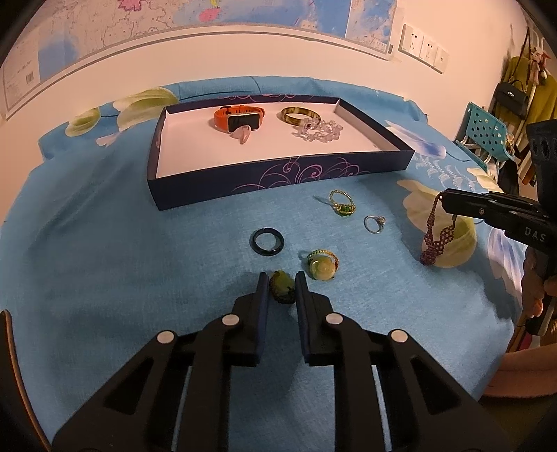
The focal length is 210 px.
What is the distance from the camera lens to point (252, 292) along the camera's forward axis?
12.5cm

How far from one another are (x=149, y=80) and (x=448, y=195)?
458 mm

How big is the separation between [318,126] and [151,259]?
0.871 feet

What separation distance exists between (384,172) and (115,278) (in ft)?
0.946

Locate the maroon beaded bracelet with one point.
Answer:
(435, 236)

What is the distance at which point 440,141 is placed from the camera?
38.0 cm

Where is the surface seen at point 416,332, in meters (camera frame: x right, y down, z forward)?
(0.095, 0.076, 0.113)

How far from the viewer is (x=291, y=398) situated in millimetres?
86

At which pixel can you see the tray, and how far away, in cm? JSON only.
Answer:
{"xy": [279, 174], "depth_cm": 17.9}

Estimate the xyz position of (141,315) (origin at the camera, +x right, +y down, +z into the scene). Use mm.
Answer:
(-85, 56, 102)

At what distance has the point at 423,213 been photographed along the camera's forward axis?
0.195 meters

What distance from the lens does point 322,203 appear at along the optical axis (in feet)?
0.603

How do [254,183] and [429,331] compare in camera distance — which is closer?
[429,331]

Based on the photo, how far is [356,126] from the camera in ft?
1.025

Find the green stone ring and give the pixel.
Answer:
(283, 286)

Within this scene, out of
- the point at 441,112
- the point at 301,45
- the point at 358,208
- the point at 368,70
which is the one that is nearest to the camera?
the point at 358,208

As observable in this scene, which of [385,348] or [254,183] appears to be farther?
[254,183]

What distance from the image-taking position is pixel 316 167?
0.189 m

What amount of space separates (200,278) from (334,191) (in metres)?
0.138

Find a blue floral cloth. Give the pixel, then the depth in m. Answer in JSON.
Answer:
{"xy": [104, 243], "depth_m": 0.127}

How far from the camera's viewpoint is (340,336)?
0.069 meters
